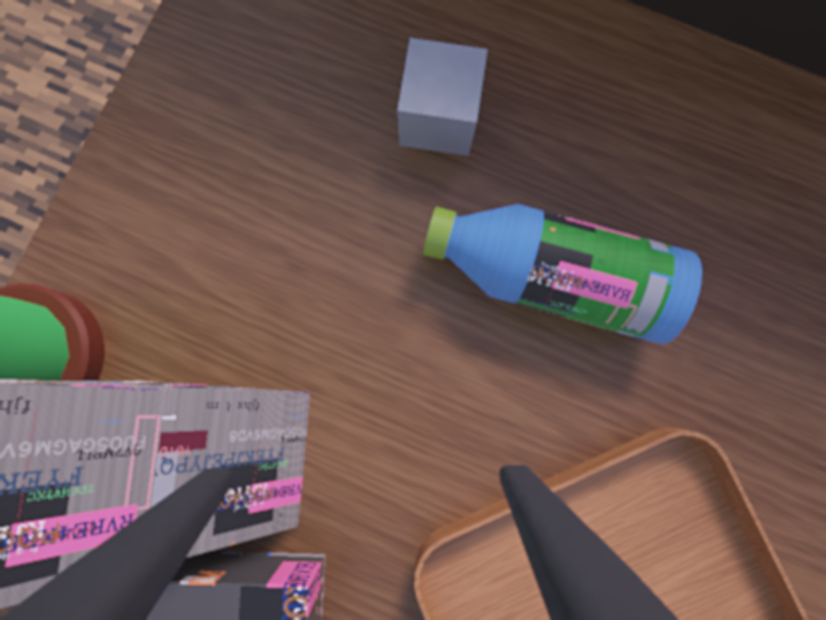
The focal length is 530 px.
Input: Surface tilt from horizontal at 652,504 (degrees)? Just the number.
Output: 0
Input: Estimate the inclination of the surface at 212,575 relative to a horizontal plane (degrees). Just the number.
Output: 89
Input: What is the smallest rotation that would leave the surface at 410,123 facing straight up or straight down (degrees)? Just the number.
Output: 90
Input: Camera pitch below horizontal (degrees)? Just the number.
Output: 82
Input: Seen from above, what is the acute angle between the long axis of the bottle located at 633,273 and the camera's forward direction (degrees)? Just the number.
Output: 75
